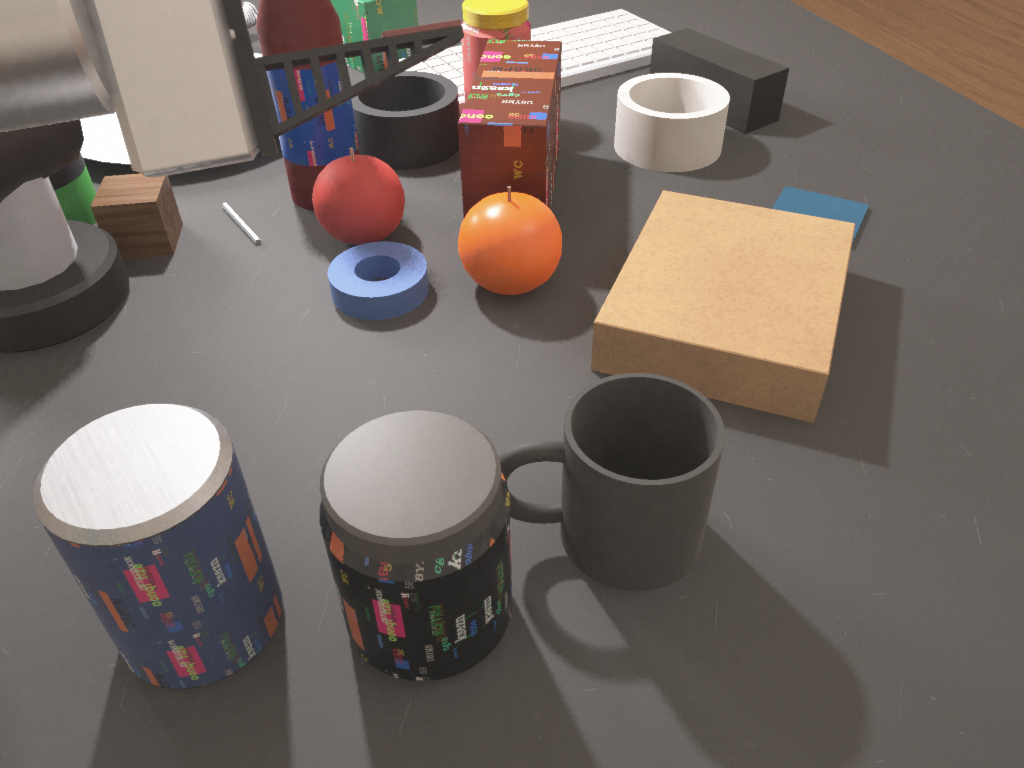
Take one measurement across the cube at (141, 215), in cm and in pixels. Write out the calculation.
Actual size ≈ 5.8 cm
Opposite edges: (95, 219), (178, 212)
Size in pixels = sqrt((178 - 95)^2 + (219 - 212)^2) = 83 px
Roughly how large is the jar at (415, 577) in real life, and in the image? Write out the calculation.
Actual size ≈ 11.7 cm
Opposite edges: (411, 411), (419, 680)
Size in pixels = sqrt((419 - 411)^2 + (680 - 411)^2) = 269 px
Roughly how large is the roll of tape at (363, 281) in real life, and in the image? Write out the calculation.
Actual size ≈ 6.7 cm
Opposite edges: (329, 281), (427, 281)
Size in pixels = 427 - 329 = 98 px
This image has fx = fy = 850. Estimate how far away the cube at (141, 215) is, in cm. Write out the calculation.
Depth = focal length * actual size / size in pixels = 850 * 5.8 / 83 = 59.4 cm
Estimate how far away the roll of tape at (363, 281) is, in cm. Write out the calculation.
Depth = focal length * actual size / size in pixels = 850 * 6.7 / 98 = 58.1 cm
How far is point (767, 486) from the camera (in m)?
0.459
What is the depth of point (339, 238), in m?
0.626
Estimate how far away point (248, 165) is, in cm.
74.4
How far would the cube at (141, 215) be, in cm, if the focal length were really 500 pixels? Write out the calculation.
Depth = focal length * actual size / size in pixels = 500 * 5.8 / 83 = 34.9 cm
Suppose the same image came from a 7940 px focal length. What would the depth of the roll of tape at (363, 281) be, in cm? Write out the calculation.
Depth = focal length * actual size / size in pixels = 7940 * 6.7 / 98 = 542.8 cm
